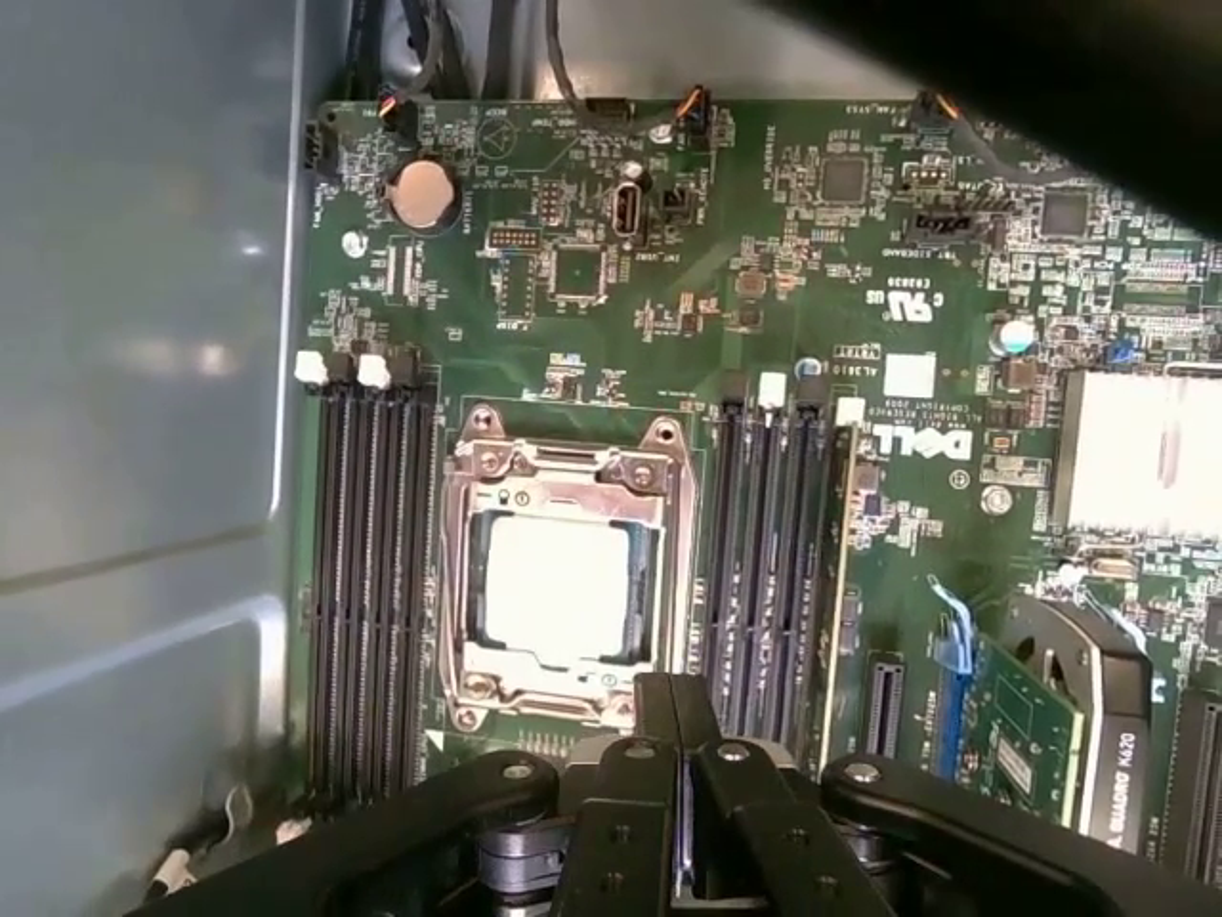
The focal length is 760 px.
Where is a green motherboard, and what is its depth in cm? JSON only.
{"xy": [795, 339], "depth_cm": 21.3}
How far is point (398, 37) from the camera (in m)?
0.243
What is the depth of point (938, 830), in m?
0.096
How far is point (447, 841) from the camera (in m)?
0.095
